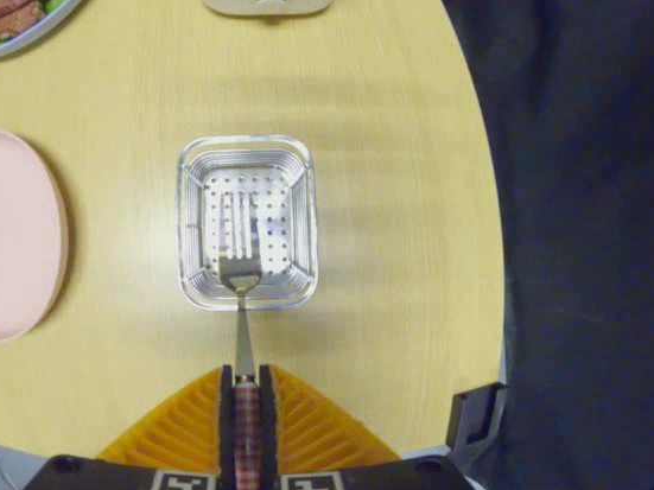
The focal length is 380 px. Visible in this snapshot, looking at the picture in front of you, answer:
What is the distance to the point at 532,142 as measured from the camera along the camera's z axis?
70.8 cm

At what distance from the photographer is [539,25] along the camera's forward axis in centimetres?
55.0

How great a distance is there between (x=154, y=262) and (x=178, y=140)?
4.59 inches

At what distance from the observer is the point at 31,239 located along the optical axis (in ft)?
0.82

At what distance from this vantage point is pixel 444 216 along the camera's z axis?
0.33m

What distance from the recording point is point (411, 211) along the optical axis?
0.33 m

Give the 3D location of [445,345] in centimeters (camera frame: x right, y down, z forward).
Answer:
(11.3, 10.8, 33.3)

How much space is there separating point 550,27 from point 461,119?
50.6 cm

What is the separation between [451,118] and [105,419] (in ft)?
1.49

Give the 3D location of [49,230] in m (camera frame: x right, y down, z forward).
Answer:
(-0.224, -0.007, 0.252)

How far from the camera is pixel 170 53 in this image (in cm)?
27.8

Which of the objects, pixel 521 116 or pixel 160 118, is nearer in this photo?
pixel 160 118

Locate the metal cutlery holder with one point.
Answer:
(298,157)

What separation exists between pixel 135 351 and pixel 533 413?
738 millimetres

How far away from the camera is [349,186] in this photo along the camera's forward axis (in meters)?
0.31

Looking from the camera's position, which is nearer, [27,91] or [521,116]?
[27,91]

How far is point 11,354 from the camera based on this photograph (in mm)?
248

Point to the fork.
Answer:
(241, 281)

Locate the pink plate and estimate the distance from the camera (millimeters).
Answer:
(13,240), 246 millimeters
